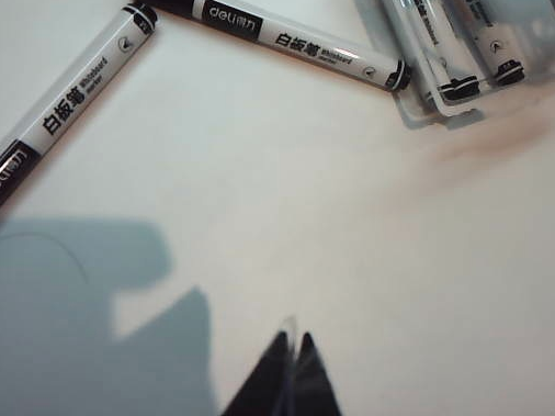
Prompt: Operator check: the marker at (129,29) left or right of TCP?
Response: left

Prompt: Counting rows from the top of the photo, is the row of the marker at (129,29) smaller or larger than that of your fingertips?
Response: smaller

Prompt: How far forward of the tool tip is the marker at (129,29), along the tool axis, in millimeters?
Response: 156 millimeters

